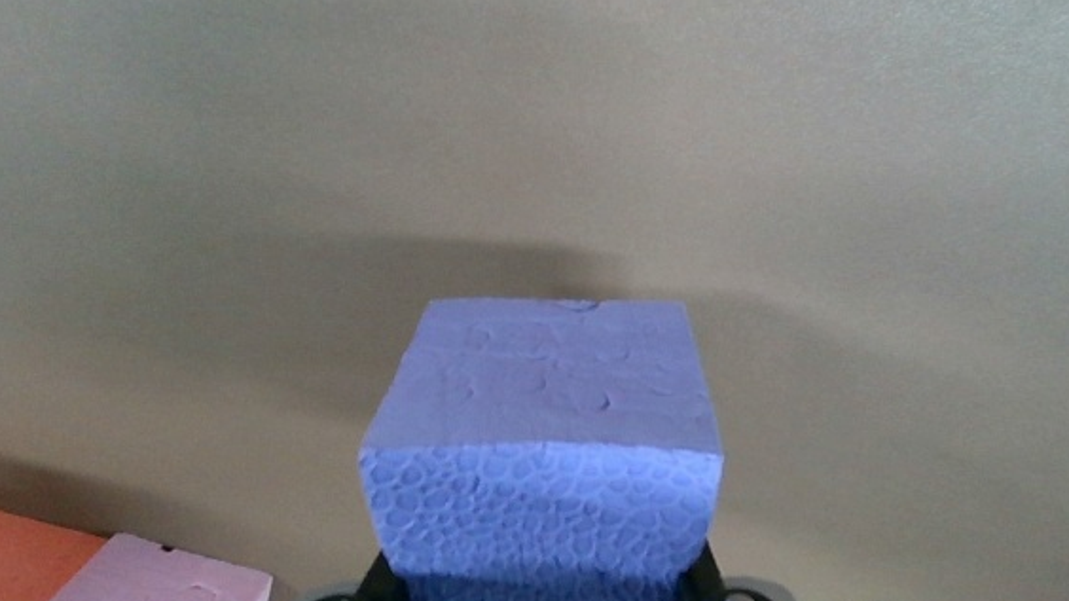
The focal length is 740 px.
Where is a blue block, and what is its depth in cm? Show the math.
Position in the image: (543, 450)
Opposite edges: (370, 505), (713, 505)
Size in pixels = 713 - 370 = 343 px
Physical size ≈ 5.6 cm
Depth = focal length × physical size / size in pixels = 740 × 5.6 / 343 = 12.1 cm
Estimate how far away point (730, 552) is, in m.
0.25
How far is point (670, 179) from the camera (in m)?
0.21
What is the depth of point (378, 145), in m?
0.21
